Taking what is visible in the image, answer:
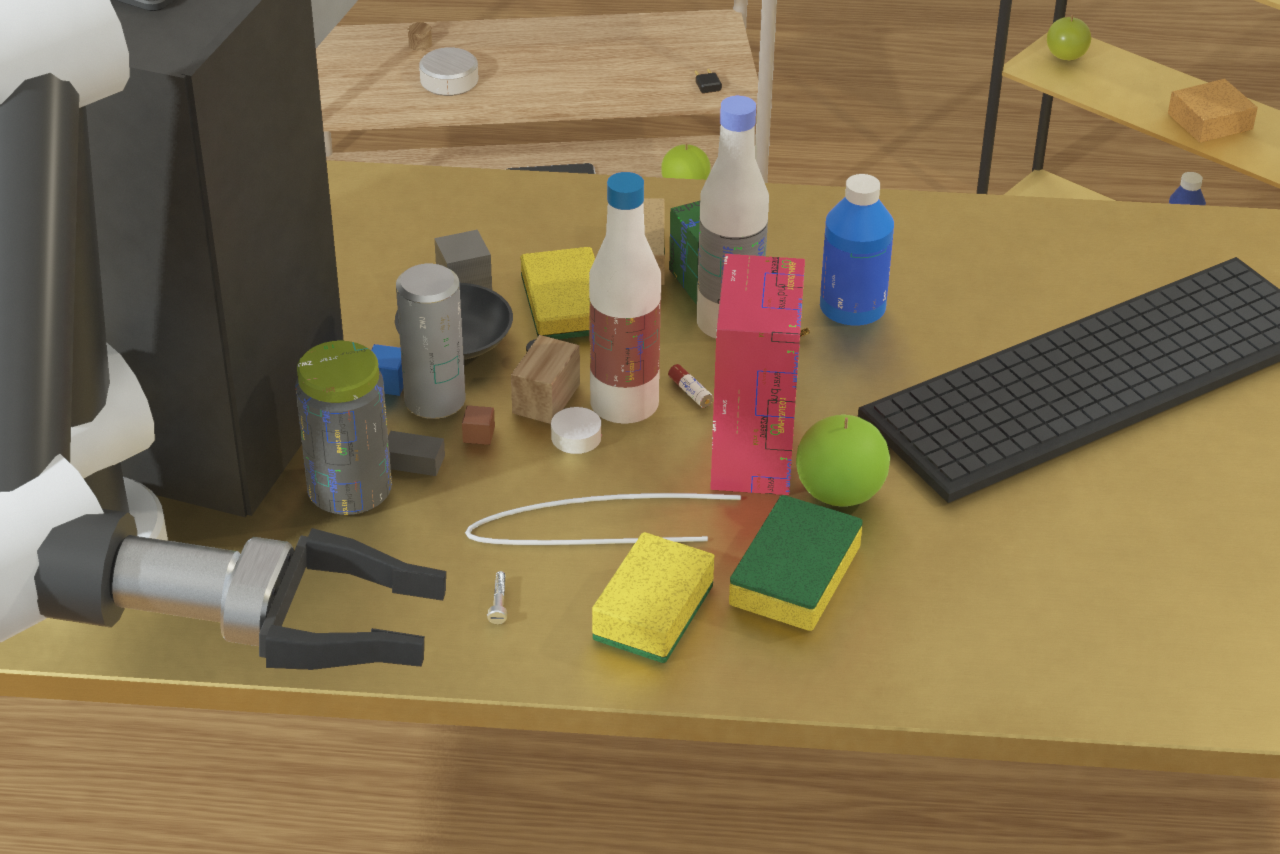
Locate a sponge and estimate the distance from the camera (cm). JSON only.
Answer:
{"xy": [559, 291], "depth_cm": 209.6}

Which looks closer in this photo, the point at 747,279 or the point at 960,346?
the point at 747,279

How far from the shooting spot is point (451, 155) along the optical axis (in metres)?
3.646

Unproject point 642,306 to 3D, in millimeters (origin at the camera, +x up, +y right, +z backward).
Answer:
(100, 2, -1917)

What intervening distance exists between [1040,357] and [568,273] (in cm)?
43.4

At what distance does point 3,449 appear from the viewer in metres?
1.403

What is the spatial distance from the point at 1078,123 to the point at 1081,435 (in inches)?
74.26

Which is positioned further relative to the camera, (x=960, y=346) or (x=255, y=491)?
(x=960, y=346)

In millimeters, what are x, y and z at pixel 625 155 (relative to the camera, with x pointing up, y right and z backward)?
(430, -23, -3650)

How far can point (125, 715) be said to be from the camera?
2.753 m

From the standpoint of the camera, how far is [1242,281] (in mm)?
2132

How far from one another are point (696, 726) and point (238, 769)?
1.090 meters

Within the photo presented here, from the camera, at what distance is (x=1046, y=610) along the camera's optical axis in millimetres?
1825

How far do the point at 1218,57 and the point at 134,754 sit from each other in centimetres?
222.7

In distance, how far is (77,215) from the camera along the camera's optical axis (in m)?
1.594

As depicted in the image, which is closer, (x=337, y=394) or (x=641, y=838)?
(x=337, y=394)

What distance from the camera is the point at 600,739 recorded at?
2730mm

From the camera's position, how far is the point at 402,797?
104.73 inches
